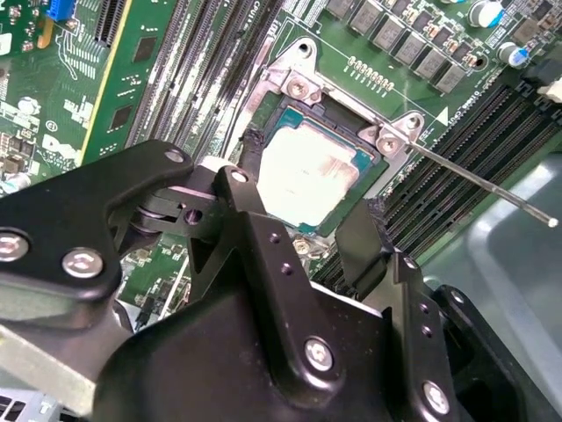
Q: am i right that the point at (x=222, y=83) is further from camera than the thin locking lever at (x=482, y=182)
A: yes
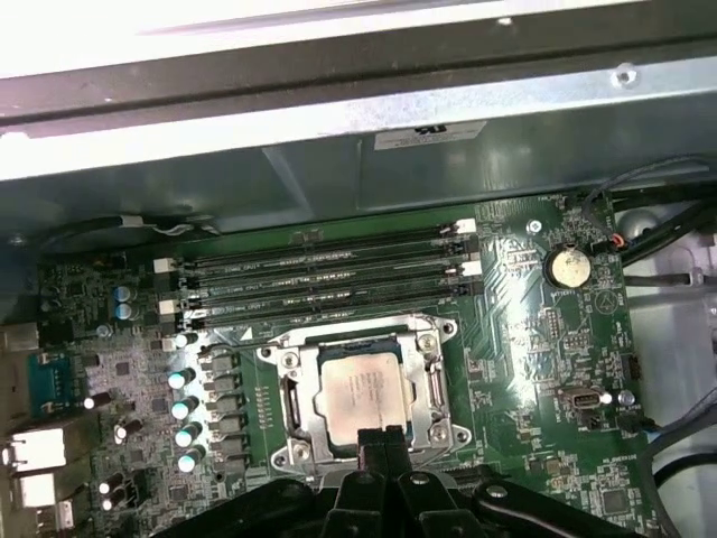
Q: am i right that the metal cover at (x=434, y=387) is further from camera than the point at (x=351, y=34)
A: yes
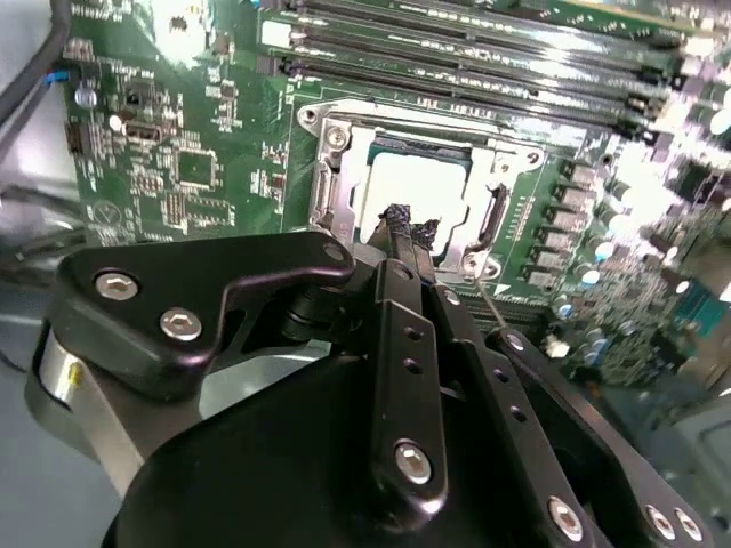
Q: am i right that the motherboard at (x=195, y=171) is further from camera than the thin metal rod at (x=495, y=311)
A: no
